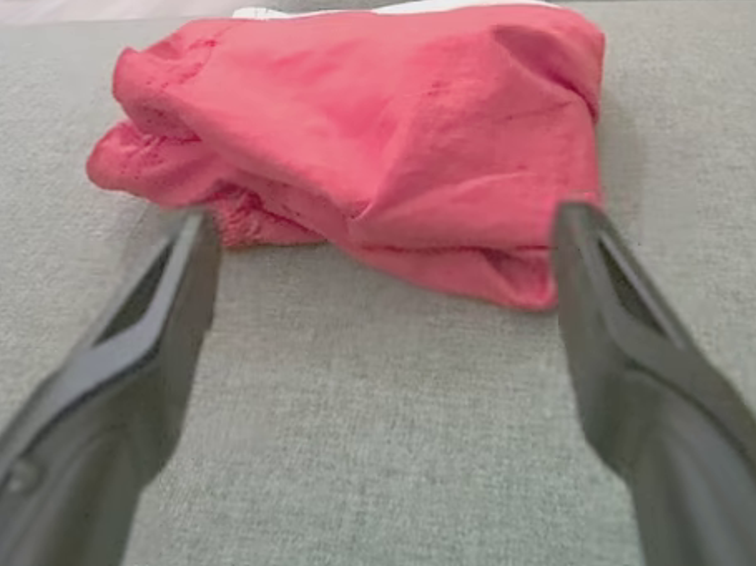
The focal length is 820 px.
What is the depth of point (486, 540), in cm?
18.7
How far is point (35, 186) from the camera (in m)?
0.329
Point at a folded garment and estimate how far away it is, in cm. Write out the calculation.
Location: (373, 140)
Opposite edges: (115, 68), (598, 171)
Apparent size = √((598 - 115)² + (171 - 68)²) = 494 px
Actual size ≈ 15.0 cm
Distance = focal length × actual size / apparent size = 820 × 15.0 / 494 = 24.9 cm
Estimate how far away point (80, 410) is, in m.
0.076
